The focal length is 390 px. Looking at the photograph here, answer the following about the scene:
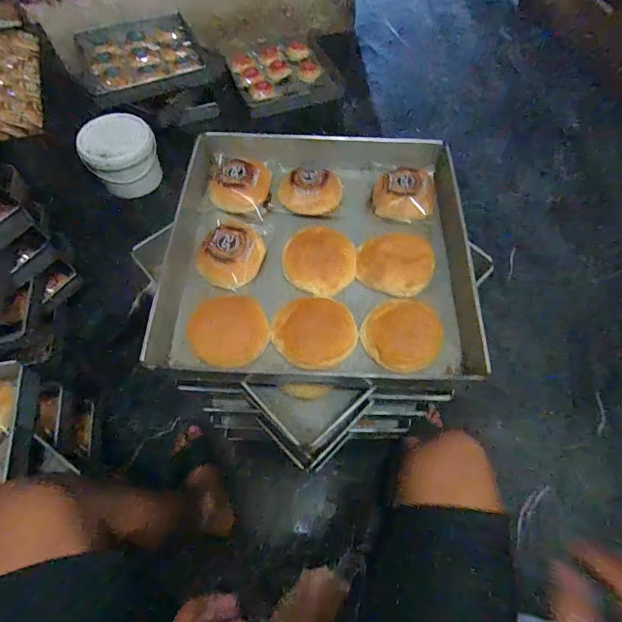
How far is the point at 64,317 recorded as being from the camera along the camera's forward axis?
40.94 inches

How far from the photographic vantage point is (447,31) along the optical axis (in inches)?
73.78

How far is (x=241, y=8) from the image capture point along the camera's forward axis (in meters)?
1.61

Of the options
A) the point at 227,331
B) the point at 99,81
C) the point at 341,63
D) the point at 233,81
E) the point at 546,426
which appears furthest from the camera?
the point at 341,63

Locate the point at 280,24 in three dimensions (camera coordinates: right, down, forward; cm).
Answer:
(-13.2, -125.2, 168.3)

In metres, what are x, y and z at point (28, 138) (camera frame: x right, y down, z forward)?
(-0.960, -0.587, 1.309)

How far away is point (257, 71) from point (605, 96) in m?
1.54

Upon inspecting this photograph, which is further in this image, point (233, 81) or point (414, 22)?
point (414, 22)

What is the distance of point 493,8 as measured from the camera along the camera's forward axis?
6.190ft

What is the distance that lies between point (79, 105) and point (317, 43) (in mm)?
1023

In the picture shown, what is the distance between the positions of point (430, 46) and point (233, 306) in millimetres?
1934

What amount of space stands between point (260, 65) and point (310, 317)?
5.048 feet

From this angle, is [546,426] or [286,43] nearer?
[546,426]

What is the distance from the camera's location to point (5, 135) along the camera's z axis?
4.075ft

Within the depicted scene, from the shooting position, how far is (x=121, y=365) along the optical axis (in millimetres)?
879

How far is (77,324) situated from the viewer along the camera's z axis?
1.05 metres

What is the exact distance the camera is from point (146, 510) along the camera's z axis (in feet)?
2.84

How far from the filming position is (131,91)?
4.636 ft

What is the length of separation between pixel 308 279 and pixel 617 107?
196.1 cm

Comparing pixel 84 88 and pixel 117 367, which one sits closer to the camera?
pixel 117 367

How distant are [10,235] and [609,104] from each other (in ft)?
7.46

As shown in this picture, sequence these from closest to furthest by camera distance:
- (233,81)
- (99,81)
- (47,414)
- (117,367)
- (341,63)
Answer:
(47,414)
(117,367)
(99,81)
(233,81)
(341,63)

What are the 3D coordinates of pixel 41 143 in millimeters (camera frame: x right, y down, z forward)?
(-945, -587, 1351)
